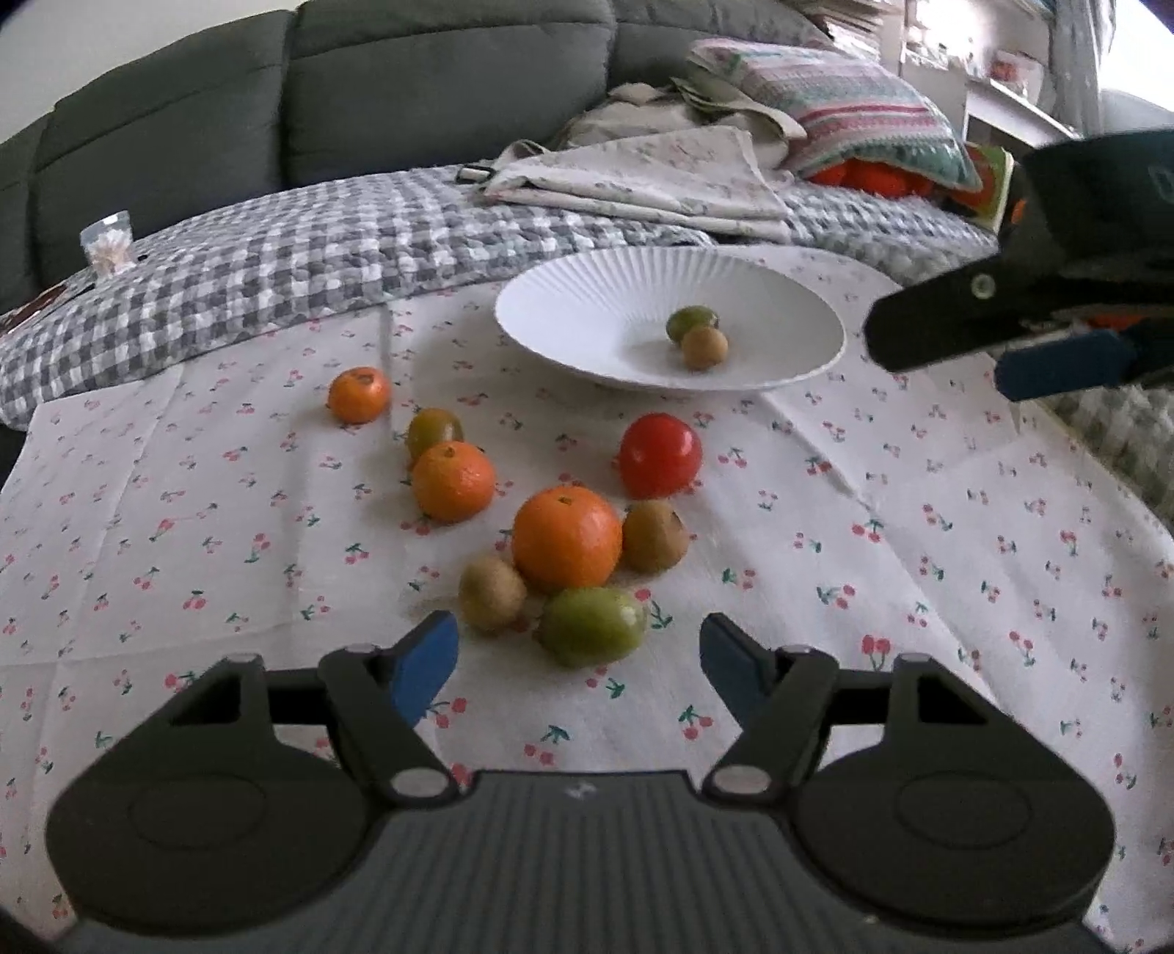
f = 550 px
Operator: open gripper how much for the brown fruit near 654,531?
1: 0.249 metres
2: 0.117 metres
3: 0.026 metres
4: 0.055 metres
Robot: 3
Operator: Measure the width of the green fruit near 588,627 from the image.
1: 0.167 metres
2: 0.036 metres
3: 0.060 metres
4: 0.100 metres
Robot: 2
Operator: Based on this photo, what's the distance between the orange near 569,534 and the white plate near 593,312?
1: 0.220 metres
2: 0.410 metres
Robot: 1
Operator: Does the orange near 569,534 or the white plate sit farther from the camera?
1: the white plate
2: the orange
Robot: 1
